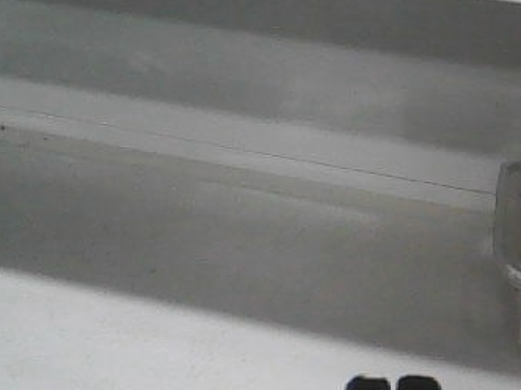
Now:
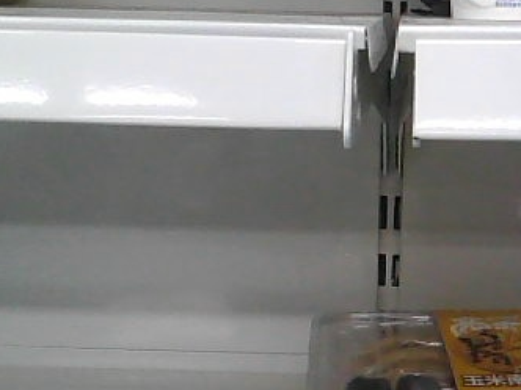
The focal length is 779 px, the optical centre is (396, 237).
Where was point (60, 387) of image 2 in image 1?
[252, 192]
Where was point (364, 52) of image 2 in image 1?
out of view
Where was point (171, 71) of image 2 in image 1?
out of view
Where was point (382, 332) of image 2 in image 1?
out of view
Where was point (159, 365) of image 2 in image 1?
[341, 183]
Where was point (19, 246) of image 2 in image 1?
[221, 51]
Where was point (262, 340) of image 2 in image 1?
[442, 173]
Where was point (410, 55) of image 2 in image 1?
out of view
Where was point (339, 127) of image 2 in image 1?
out of view
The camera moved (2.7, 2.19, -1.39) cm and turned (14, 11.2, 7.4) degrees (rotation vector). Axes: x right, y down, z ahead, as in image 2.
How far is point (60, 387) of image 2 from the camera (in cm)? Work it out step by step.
Same point in image 1: (252, 192)
Lens distortion: small
With the camera's turn undone = (252, 192) rotated by (-14, -11.2, -7.4) degrees = (89, 418)
Parallax in y = 418 - 387 = 31 px
Pixels from centre = 418 - 237 = 181 px
Depth = (focal length * move down - pixels from centre * move ahead) / parallax = (779 * 2.19 - 181 * (-1.39)) / 31 = (1706.01 - (-251.59)) / 31 = 1957.6 / 31 = 63.1 cm
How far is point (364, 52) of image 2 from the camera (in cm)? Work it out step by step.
Same point in image 1: out of view, so can't triangulate
Depth: about 25.0 cm
